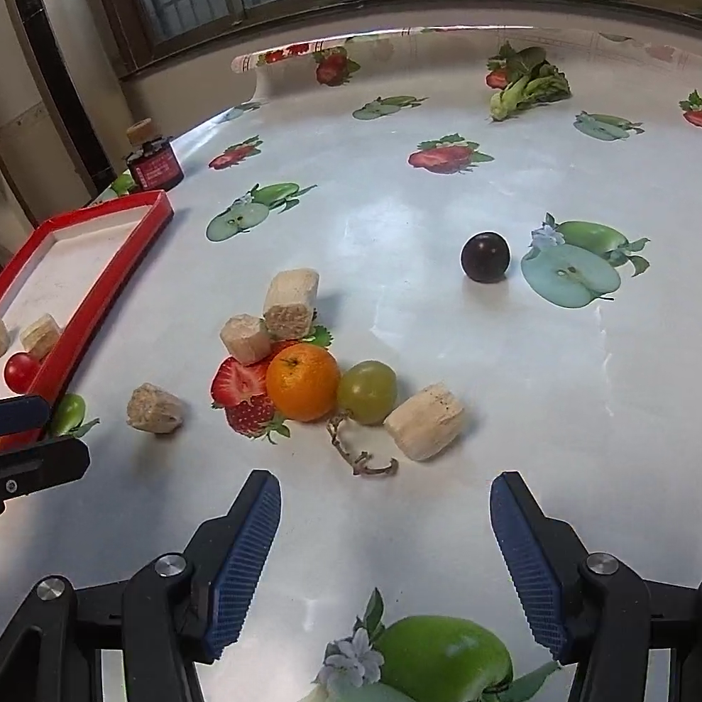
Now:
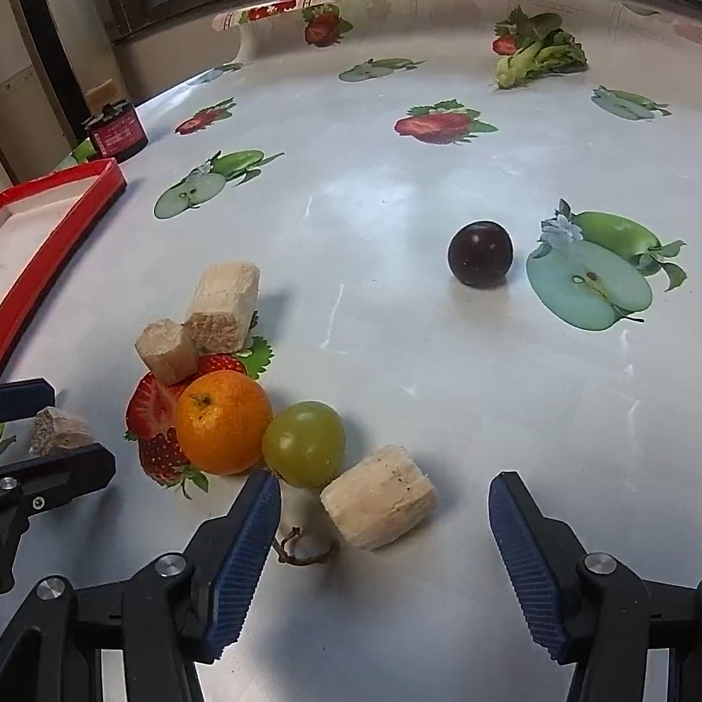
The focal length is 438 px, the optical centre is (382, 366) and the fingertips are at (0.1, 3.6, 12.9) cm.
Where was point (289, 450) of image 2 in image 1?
[360, 393]
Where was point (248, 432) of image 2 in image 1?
[326, 384]
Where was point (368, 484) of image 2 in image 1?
[420, 405]
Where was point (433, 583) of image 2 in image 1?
[471, 487]
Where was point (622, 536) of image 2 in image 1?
[606, 449]
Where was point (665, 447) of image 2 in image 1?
[635, 386]
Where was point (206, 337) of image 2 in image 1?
[279, 326]
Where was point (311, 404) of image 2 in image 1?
[371, 362]
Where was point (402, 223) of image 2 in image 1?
[423, 239]
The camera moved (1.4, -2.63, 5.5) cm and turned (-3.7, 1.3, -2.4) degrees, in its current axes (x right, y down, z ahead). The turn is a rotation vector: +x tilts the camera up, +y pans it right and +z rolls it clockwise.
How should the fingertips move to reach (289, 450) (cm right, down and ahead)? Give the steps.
In image 1: (360, 393)
Lens distortion: small
Without the rotation = (360, 393) rotated by (3.7, -1.3, 2.4) degrees = (350, 364)
Parallax in y = 364 − 450 = -86 px
Pixels from centre = 364 − 366 = -2 px
Depth = (focal length × move down − pixels from centre × move ahead) / parallax = (438 × (-2.63) − (-2) × 5.5) / (-86) = (-1151.94 − (-11)) / (-86) = -1140.94 / (-86) = 13.3 cm
Right of the camera = (x − centre x) × depth / focal length = (289 − 382) × 13.3 / 438 = -2.8 cm
Down from the camera = (y − centre y) × depth / focal length = (450 − 366) × 13.3 / 438 = 2.6 cm
Offset = (right, down, depth) − fingertips = (-2.8, 2.6, 13.3) − (0.1, 3.6, 12.9) = (-2.9, -1.0, 0.4) cm
Between the fingers? maybe
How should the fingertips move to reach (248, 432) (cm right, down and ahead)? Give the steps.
In image 1: (326, 384)
Lens distortion: small
Without the rotation = (326, 384) rotated by (3.7, -1.3, 2.4) degrees = (316, 353)
Parallax in y = 353 − 432 = -79 px
Pixels from centre = 353 − 366 = -13 px
Depth = (focal length × move down − pixels from centre × move ahead) / parallax = (438 × (-2.63) − (-13) × 5.5) / (-79) = (-1151.94 − (-71.5)) / (-79) = -1080.44 / (-79) = 13.7 cm
Right of the camera ≈ -4.4 cm
Down from the camera ≈ 2.2 cm
Offset = (right, down, depth) − fingertips = (-4.4, 2.2, 13.7) − (0.1, 3.6, 12.9) = (-4.5, -1.4, 0.8) cm
Between the fingers? maybe
